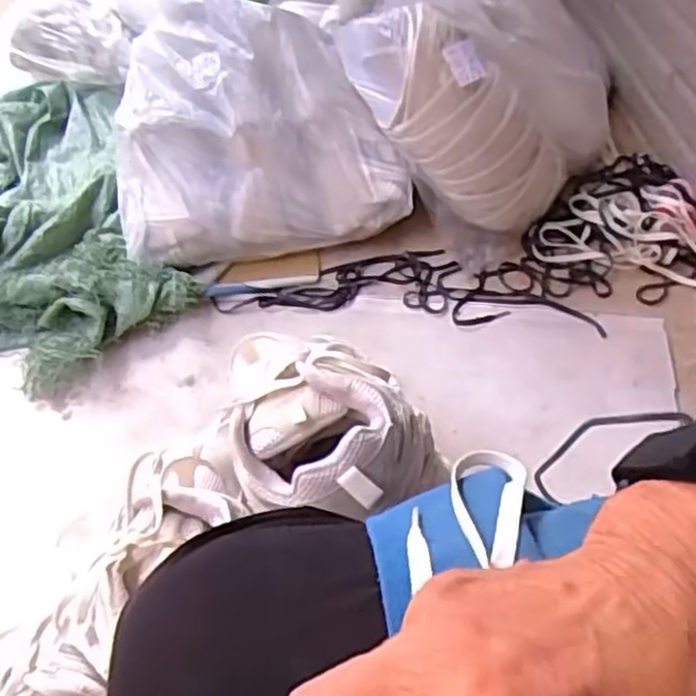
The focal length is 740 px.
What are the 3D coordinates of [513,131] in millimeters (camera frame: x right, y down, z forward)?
(212, -278, 939)

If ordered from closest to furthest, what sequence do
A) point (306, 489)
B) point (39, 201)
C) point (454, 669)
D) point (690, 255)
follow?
point (454, 669), point (306, 489), point (690, 255), point (39, 201)

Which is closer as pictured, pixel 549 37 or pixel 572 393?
pixel 572 393

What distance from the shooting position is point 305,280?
1.042 m

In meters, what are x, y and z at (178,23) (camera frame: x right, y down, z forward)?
(-0.251, -0.480, 1.071)

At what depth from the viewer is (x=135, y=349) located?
987mm

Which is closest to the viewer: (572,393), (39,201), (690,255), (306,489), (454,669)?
(454,669)

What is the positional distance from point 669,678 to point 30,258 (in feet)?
3.490

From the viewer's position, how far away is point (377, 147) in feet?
3.373

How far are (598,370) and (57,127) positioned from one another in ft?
3.584

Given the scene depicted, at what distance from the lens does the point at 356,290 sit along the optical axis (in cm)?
102.3

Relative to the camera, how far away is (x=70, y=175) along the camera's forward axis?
4.315 ft

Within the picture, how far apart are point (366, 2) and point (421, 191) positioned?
43.2 cm

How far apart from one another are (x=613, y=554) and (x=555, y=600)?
1.06 inches

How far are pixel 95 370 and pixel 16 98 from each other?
77.5 centimetres

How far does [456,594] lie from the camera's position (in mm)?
210

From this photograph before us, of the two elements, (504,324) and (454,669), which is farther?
(504,324)

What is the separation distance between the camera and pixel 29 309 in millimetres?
1029

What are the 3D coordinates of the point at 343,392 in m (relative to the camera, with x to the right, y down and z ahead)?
(-0.003, 0.032, 0.531)

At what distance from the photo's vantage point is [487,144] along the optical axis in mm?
934

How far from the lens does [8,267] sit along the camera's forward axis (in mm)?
1056

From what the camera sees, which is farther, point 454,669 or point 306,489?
point 306,489

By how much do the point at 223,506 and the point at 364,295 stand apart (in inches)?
19.80
